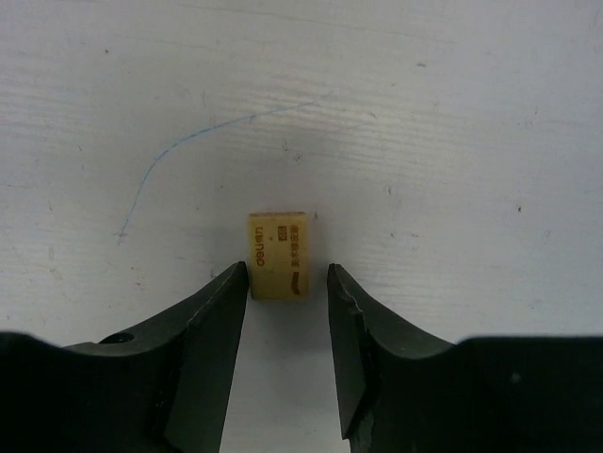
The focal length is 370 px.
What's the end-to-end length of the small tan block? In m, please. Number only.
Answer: 0.03
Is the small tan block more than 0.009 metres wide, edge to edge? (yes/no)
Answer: yes
